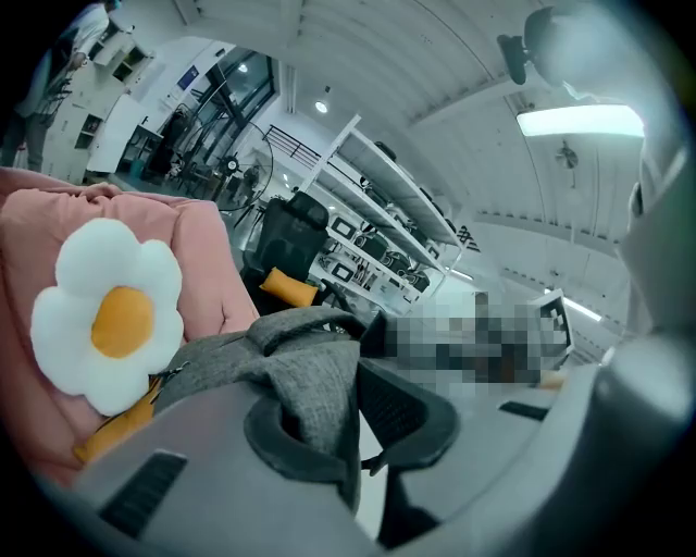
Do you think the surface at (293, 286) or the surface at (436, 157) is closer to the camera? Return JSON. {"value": "surface at (293, 286)"}
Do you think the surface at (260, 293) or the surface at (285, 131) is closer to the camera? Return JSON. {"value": "surface at (260, 293)"}
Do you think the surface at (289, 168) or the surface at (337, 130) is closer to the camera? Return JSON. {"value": "surface at (337, 130)"}
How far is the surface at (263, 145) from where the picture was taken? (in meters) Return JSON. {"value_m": 5.29}
